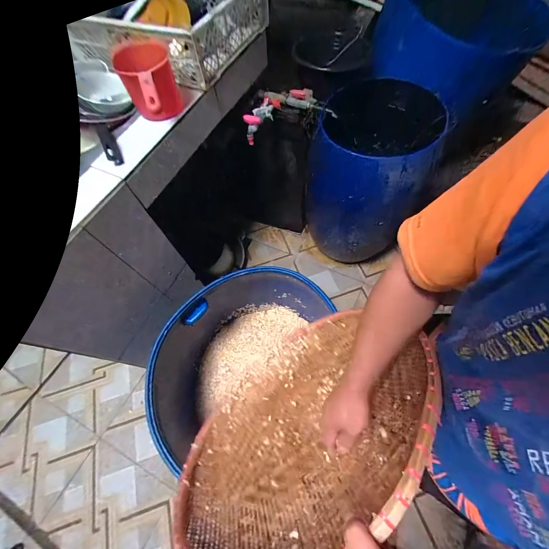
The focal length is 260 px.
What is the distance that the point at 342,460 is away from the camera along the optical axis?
448 mm

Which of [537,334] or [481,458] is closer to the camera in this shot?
[537,334]

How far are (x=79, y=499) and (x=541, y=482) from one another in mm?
1495

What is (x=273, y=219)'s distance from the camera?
4.773 feet

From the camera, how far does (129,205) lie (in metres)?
0.643

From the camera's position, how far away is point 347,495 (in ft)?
1.267

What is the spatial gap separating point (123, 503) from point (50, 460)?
14.67 inches

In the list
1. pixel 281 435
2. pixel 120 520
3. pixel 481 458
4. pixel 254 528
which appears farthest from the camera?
pixel 120 520

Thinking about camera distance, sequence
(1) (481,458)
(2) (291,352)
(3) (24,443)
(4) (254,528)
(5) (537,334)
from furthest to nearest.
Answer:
(3) (24,443)
(2) (291,352)
(4) (254,528)
(1) (481,458)
(5) (537,334)

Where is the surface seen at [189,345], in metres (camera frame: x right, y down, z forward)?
(-0.357, 0.299, 1.088)

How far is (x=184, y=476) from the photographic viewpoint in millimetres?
518

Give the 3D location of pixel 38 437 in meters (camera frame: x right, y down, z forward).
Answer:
(-1.034, 0.712, 1.134)

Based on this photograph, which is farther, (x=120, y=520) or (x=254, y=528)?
(x=120, y=520)

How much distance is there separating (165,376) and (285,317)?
1.716ft

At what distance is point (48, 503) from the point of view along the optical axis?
102.2 centimetres

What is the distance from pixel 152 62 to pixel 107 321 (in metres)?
0.652

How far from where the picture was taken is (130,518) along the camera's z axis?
1.003 meters

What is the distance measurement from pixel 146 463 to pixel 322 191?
1356 mm

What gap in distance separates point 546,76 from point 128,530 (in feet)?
8.917

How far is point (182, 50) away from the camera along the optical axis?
0.635 metres

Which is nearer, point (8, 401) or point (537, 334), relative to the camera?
point (537, 334)

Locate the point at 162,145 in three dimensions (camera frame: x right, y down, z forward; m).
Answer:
(-0.285, -0.330, 0.662)

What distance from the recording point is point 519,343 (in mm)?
202
